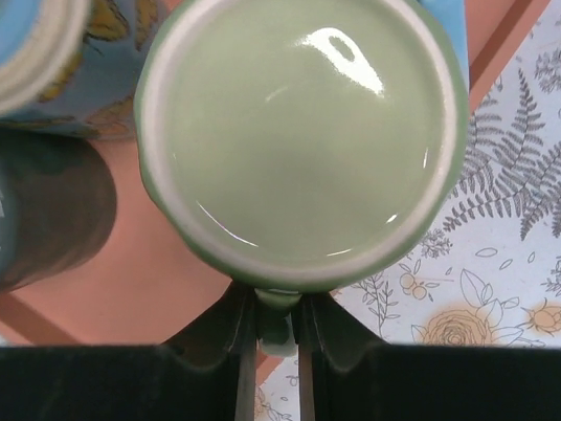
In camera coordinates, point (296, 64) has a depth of ninety-three millimetres.
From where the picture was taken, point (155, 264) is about two hundred forty-eight millimetres away.
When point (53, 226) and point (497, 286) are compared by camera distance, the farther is point (497, 286).
